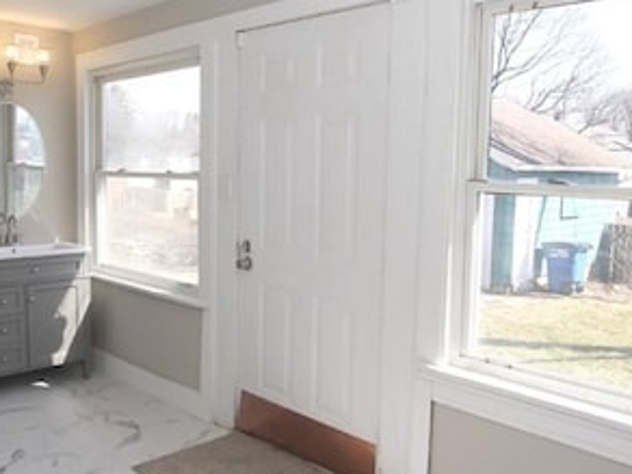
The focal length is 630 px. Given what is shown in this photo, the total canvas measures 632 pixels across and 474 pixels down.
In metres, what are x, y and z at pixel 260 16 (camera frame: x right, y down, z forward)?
(-0.27, -1.04, 2.88)

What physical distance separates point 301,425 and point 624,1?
6.94ft

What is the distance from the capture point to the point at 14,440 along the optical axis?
2.98 m

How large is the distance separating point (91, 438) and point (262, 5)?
2272 mm

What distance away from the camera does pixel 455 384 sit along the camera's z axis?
2397mm

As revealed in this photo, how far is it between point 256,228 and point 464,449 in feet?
4.31

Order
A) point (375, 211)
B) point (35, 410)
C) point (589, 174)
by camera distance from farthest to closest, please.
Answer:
1. point (35, 410)
2. point (375, 211)
3. point (589, 174)

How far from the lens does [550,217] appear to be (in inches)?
89.7

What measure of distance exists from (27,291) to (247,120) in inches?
67.3

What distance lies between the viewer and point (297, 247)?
2.90 meters

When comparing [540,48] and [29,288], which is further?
[29,288]

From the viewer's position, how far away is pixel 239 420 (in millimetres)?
3251

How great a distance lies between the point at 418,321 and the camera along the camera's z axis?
2488mm

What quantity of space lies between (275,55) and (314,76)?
0.26 meters

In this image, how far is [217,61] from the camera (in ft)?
10.2

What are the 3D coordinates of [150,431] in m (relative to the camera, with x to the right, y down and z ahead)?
(-0.86, 1.00, 3.20)

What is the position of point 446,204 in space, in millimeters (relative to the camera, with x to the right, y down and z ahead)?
(460, -123, 2372)

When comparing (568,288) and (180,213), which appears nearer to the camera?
(568,288)

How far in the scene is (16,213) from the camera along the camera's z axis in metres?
3.82

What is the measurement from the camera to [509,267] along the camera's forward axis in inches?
93.8

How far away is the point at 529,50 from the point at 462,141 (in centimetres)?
38

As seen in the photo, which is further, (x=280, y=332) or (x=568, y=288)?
(x=280, y=332)

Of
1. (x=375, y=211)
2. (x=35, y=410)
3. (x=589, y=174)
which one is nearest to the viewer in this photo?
(x=589, y=174)
